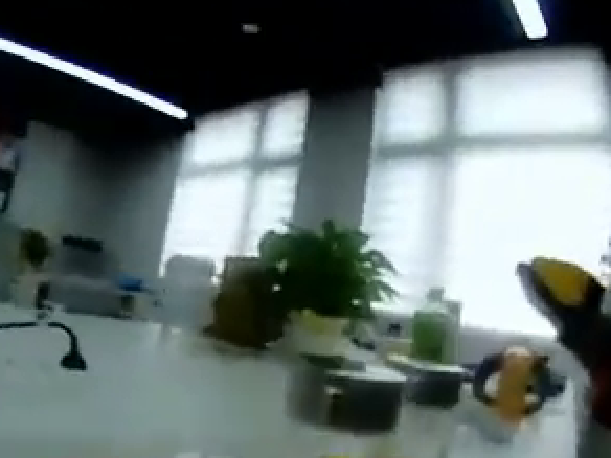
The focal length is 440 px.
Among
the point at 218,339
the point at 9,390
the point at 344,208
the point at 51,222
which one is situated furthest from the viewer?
the point at 51,222

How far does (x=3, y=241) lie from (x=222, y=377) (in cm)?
105.3

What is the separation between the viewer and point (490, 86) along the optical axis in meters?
2.621

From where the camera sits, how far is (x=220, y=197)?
4.119 meters

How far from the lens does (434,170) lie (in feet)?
9.151

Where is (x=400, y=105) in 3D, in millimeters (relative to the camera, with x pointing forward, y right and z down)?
(3059, 714, -899)

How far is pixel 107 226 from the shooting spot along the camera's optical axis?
17.927 ft

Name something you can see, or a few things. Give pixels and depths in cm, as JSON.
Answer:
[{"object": "potted plant", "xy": [325, 279], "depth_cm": 105.3}]

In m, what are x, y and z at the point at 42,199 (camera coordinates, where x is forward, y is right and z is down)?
(4.540, -3.109, -0.412)

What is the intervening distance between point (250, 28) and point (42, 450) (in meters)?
2.928

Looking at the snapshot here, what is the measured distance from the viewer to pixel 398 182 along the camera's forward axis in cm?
293.8

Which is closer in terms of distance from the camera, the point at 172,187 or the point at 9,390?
the point at 9,390

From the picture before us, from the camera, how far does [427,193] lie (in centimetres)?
277.9

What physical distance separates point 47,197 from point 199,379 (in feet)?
16.269

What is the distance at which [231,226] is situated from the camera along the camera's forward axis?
3914 millimetres

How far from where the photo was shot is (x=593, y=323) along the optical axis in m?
0.276

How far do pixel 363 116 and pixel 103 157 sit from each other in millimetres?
3727

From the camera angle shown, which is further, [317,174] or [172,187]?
[172,187]
